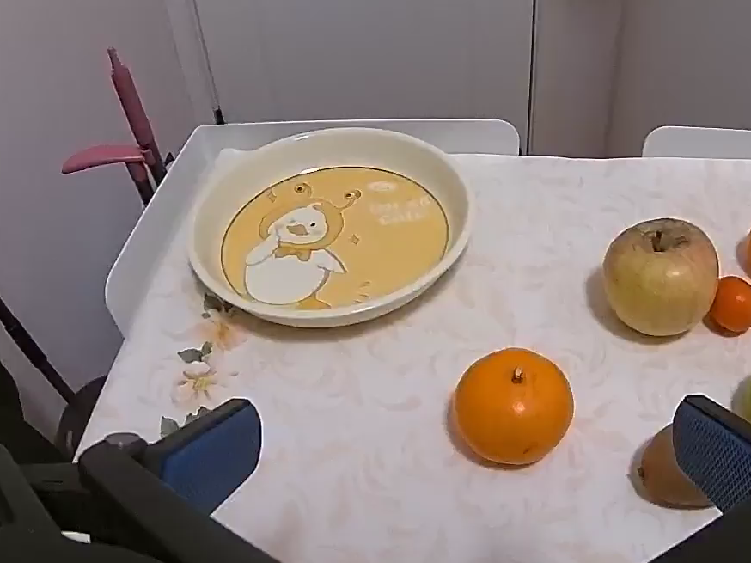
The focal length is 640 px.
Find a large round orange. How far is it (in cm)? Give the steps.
Pixel: (510, 409)
Endpoints: (470, 448), (554, 365)
Apparent size = √((554 − 470)² + (448 − 365)²) = 118 px
Physical size ≈ 5.8 cm
Depth = focal length × physical size ÷ apparent size = 640 × 5.8 ÷ 118 = 31.5 cm
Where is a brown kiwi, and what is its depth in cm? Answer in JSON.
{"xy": [663, 483], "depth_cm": 29.0}
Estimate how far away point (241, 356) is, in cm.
37.2
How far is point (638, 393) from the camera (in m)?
0.351
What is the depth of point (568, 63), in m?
1.364
